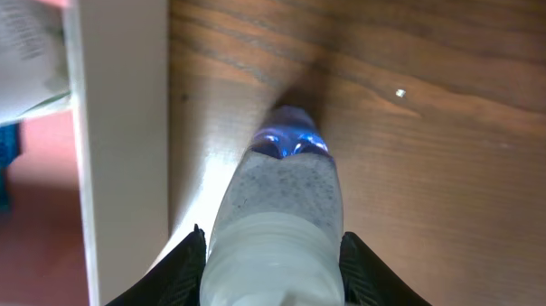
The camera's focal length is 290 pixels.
How far into the scene is the point at (54, 253), counting from the camera (inches)? Round it. Digits only.

9

the depth at the point at (39, 71) (inches)? Round it. Digits only.

5

Is the point at (299, 227) out past 1.8 inches from the camera?

yes

the point at (505, 262) vs the point at (358, 4), which is further away

point at (505, 262)

What is the true 3D distance from the point at (299, 227) to the point at (54, 253) (inches)? Round it. Digits only.

9

Depth estimate for the point at (456, 57), please. Use inches. Round it. Digits only.

7

